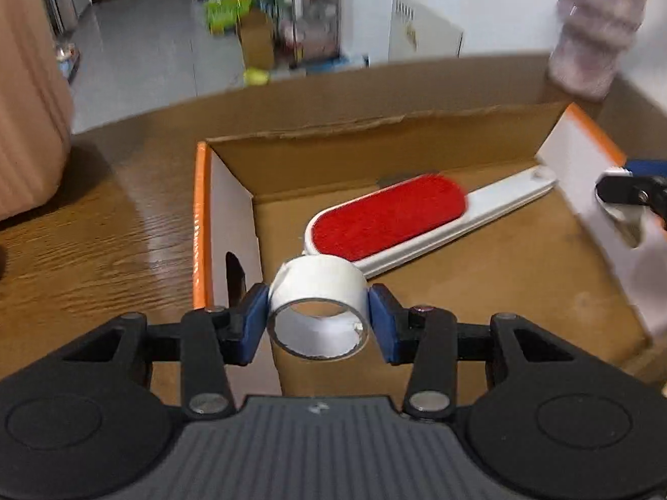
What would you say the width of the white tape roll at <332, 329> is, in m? 0.036
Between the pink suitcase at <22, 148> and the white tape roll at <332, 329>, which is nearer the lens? white tape roll
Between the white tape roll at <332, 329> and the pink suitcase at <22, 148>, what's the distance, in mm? 296
